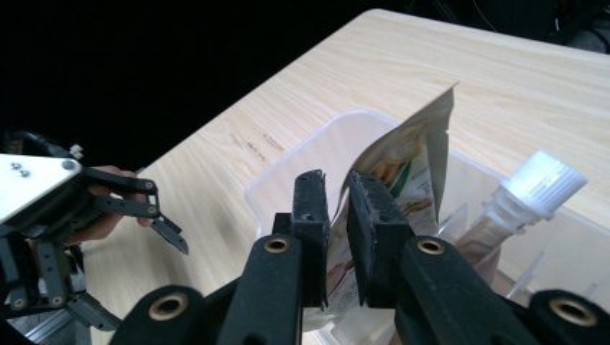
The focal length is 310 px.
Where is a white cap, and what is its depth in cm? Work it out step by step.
Pixel: (545, 181)
Edge pixels: (524, 202), (563, 162)
Span in the image = √((563 − 524)² + (202 − 162)²) = 56 px
Real span ≈ 1.8 cm
Distance = focal length × real span ÷ span in the image = 310 × 1.8 ÷ 56 = 10.0 cm
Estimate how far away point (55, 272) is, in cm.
22.9
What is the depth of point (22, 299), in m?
0.219
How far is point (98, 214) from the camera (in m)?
0.269
